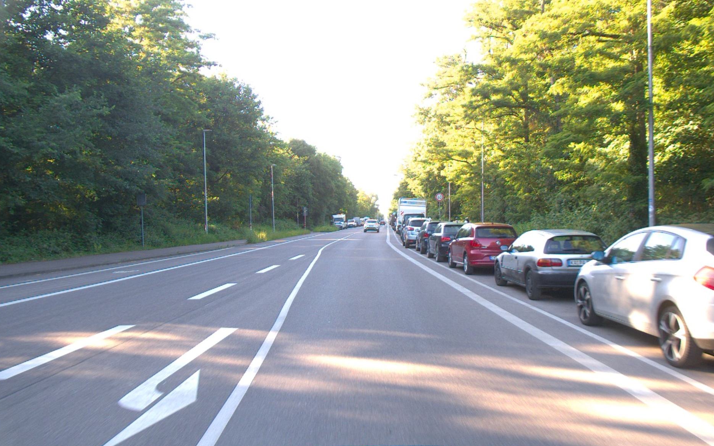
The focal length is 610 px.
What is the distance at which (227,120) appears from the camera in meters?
59.2

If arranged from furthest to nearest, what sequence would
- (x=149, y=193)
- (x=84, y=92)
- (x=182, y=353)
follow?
(x=149, y=193)
(x=84, y=92)
(x=182, y=353)

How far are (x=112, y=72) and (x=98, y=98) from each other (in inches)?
56.8

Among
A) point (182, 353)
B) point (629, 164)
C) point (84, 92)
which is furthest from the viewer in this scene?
point (84, 92)

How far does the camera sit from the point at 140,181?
102 ft

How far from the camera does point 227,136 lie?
5633 centimetres

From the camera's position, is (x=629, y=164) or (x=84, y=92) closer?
(x=629, y=164)

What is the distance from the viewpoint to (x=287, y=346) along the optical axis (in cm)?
741

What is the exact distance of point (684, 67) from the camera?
19.7m

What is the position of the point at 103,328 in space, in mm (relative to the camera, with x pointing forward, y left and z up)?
(8852, 3622, -1439)

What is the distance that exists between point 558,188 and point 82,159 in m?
23.4

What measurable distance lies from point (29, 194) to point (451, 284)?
2408 centimetres

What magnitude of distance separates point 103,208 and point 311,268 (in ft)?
64.0

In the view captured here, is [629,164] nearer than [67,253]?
Yes

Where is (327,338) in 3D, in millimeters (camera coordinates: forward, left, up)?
(7986, 386, -1434)

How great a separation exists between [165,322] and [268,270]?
9374 millimetres

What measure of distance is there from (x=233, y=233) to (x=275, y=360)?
51.0 metres

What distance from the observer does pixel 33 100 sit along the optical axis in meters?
26.7

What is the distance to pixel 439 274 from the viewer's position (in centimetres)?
1728

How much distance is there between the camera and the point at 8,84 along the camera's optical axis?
908 inches

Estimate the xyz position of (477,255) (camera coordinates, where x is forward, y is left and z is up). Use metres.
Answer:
(17.19, -3.37, -0.86)

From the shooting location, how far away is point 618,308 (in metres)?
8.16

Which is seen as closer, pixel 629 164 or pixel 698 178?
pixel 698 178
